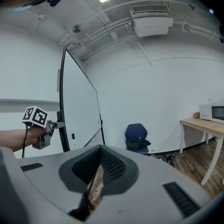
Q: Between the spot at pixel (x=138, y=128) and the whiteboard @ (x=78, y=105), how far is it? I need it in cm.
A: About 124.4 centimetres apart.
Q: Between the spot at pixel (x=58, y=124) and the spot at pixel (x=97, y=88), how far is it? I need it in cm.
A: About 173.0 centimetres apart.
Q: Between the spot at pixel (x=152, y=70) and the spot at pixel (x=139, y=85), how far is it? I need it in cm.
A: About 49.5 centimetres apart.
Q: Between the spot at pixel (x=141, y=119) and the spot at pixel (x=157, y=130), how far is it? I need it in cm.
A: About 45.8 centimetres apart.
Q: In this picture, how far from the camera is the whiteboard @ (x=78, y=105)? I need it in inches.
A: About 22.5 inches from the camera.
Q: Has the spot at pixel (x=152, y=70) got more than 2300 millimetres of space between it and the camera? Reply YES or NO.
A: NO
